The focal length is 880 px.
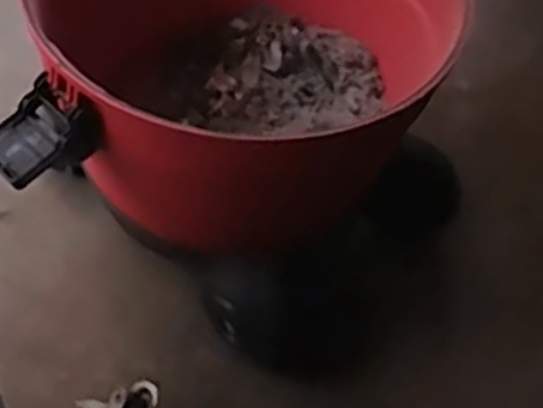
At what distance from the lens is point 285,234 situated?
703 millimetres

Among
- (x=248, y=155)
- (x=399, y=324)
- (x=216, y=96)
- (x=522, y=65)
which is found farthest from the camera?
(x=522, y=65)

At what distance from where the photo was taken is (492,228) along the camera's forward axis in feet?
2.920

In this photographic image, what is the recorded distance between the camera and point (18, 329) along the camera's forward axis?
77.1 cm

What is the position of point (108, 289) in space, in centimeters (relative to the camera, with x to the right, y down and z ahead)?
(-15.0, 7.9, 80.6)

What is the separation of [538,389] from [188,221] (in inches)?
13.55

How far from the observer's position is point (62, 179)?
88.6cm

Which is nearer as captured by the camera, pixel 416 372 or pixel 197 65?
pixel 416 372

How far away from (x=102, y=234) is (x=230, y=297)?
177mm

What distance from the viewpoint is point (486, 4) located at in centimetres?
115.5

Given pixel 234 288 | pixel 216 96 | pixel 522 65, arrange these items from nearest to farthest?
pixel 234 288, pixel 216 96, pixel 522 65

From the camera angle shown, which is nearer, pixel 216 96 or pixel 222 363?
pixel 222 363

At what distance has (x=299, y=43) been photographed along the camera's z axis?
896 millimetres

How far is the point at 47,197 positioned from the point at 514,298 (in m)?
0.459

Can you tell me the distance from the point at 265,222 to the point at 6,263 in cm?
28.4

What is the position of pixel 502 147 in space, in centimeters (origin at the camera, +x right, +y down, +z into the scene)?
(25.5, -6.4, 99.2)

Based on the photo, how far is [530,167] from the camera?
3.216ft

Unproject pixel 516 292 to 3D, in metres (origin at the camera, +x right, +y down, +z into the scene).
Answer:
(0.224, 0.080, 0.838)

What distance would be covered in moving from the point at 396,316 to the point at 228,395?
0.554 feet

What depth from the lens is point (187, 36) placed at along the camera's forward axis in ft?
2.892

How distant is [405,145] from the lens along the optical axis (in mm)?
836

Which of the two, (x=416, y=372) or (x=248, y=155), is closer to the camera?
(x=248, y=155)

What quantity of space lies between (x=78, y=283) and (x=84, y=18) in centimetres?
24.8
